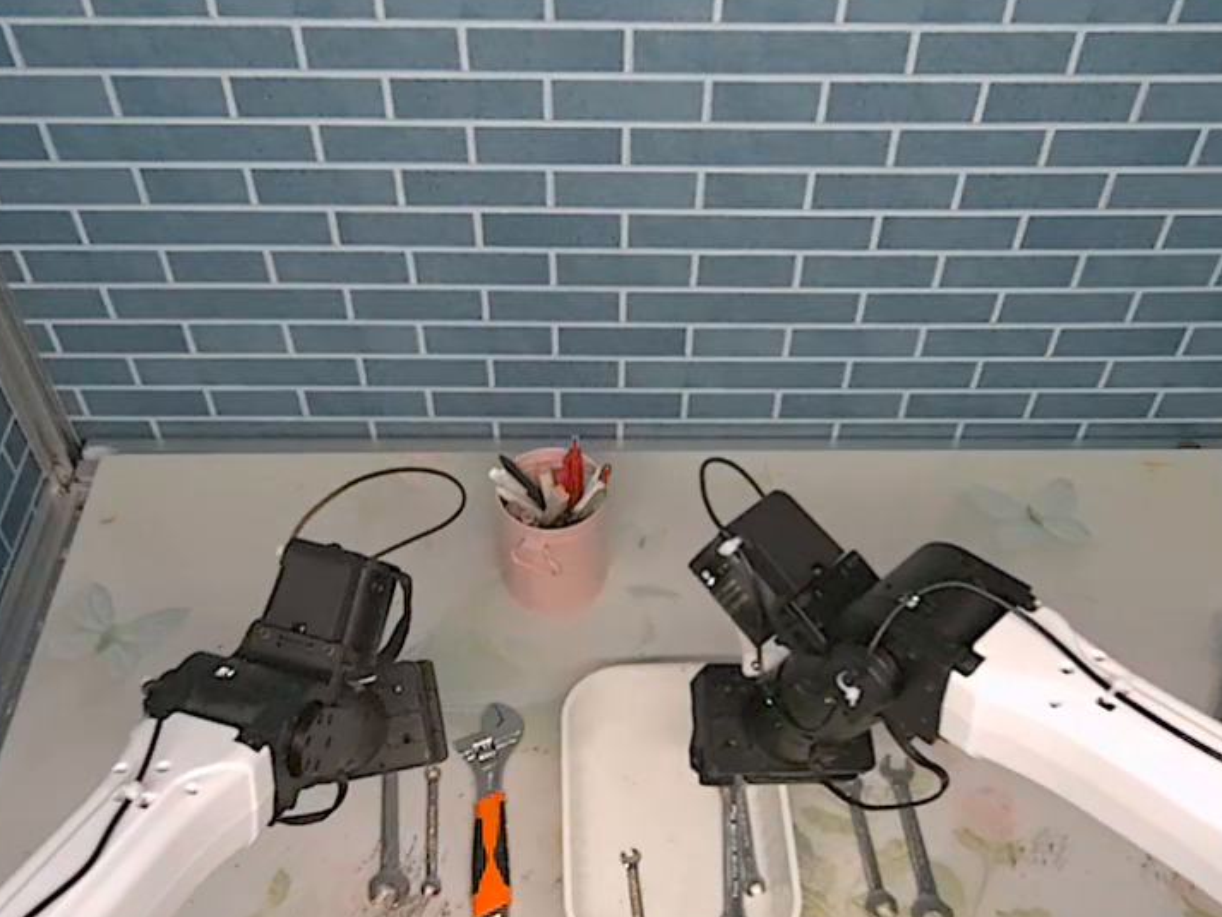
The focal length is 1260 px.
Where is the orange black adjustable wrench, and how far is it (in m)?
(501, 729), 1.019 m
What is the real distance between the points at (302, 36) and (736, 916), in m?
0.734
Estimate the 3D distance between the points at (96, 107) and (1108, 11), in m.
0.774
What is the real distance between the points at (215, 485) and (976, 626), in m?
0.860
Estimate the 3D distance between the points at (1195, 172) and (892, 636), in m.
0.697
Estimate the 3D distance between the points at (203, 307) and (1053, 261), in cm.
75.7
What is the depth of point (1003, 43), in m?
0.949
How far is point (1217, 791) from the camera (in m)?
0.500
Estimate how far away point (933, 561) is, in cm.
59.4
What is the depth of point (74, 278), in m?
1.108
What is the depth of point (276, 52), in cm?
95.5
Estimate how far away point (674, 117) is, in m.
0.994
